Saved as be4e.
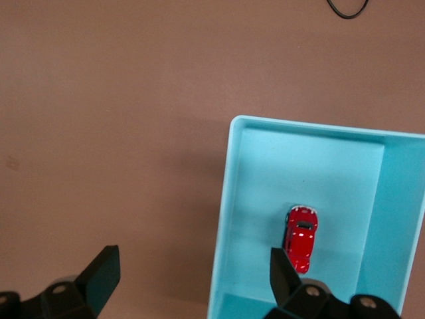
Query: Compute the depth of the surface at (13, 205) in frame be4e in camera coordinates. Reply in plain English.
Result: The distance from the camera to the surface at (13, 205) in frame be4e comes out to 50.9 cm.
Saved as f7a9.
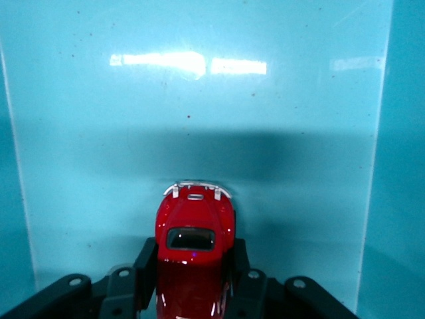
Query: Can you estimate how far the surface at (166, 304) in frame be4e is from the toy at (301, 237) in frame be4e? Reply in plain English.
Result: Measured in 3D, the distance from the toy at (301, 237) in frame be4e to the surface at (166, 304) in frame be4e is 28.6 cm.
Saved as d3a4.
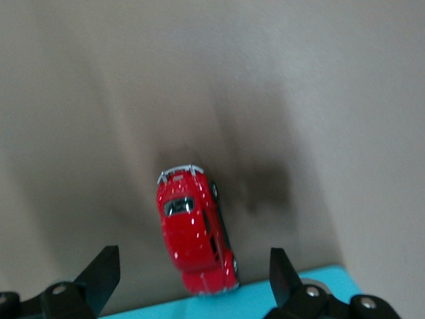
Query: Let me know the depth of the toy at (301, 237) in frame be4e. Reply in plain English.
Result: The toy at (301, 237) in frame be4e sits 38.7 cm from the camera.
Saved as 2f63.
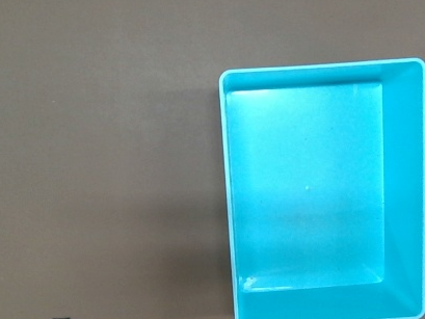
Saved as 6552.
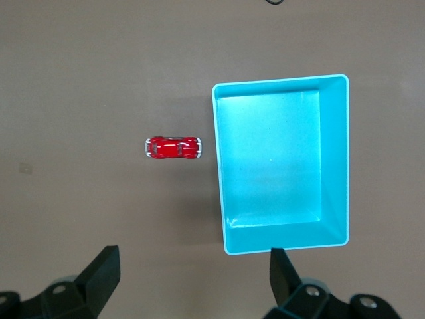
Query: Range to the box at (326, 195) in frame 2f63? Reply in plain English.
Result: In camera coordinates, the box at (326, 195) in frame 2f63 has a depth of 57.5 cm.
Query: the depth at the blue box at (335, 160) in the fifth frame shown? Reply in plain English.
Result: Looking through the camera, the blue box at (335, 160) in the fifth frame shown is about 50.3 cm away.
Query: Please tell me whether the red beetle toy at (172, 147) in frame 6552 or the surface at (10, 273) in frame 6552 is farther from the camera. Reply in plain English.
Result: Comparing how far the red beetle toy at (172, 147) in frame 6552 and the surface at (10, 273) in frame 6552 are from the camera, the farther is the surface at (10, 273) in frame 6552.
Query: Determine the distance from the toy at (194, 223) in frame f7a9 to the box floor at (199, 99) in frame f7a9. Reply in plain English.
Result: The Euclidean distance from the toy at (194, 223) in frame f7a9 to the box floor at (199, 99) in frame f7a9 measures 6.9 cm.
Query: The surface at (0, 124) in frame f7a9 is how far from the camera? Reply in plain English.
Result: Along the camera's viewing axis, the surface at (0, 124) in frame f7a9 is 15.0 cm out.
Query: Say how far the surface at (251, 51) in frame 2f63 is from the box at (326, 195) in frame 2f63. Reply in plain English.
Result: A straight line from the surface at (251, 51) in frame 2f63 to the box at (326, 195) in frame 2f63 would be 23.0 cm long.
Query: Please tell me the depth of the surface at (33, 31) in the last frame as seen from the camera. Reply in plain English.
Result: Along the camera's viewing axis, the surface at (33, 31) in the last frame is 52.6 cm out.
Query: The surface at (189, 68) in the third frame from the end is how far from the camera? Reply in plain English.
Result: The z-distance from the camera to the surface at (189, 68) in the third frame from the end is 19.6 cm.
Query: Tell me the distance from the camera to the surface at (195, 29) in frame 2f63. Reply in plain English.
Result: The surface at (195, 29) in frame 2f63 is at a depth of 56.3 cm.
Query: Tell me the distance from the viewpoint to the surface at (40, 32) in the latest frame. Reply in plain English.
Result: Measured from the camera, the surface at (40, 32) in the latest frame is 52.7 cm away.
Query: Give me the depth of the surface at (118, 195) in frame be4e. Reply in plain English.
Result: From the lens, the surface at (118, 195) in frame be4e is about 47.0 cm away.
